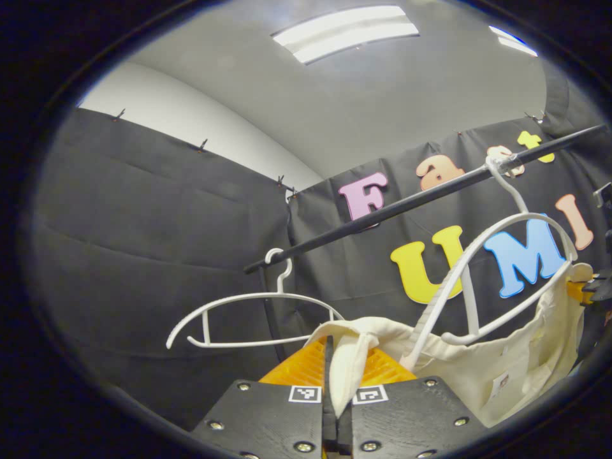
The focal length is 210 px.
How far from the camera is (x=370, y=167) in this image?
1.110 m

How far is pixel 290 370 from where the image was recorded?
3.21 inches

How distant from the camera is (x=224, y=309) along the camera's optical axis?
68.0cm

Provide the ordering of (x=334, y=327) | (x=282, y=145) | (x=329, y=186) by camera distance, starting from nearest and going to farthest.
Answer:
(x=334, y=327), (x=329, y=186), (x=282, y=145)

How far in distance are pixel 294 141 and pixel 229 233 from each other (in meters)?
2.296

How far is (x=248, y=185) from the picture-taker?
1178 mm

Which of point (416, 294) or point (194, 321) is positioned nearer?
point (194, 321)

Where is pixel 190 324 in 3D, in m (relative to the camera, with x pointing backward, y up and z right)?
(-0.549, -0.361, -0.409)

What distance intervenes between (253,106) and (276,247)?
7.323ft

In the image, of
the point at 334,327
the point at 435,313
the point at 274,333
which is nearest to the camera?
the point at 435,313

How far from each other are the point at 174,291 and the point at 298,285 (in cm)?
61.1

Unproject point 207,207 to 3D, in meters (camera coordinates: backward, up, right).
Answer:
(-0.867, 0.115, -0.460)

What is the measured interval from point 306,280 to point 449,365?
0.890m

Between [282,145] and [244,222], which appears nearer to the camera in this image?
[244,222]

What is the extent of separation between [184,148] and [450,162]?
139.9cm

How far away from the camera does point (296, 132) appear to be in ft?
8.212

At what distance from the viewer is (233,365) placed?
56.1 cm

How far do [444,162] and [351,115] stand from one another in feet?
5.901

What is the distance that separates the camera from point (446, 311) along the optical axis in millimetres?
564

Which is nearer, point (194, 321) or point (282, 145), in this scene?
point (194, 321)

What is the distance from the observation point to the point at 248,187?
1176mm

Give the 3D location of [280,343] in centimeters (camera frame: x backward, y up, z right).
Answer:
(-35.9, -26.6, -6.0)

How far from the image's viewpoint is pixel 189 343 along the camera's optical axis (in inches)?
19.73
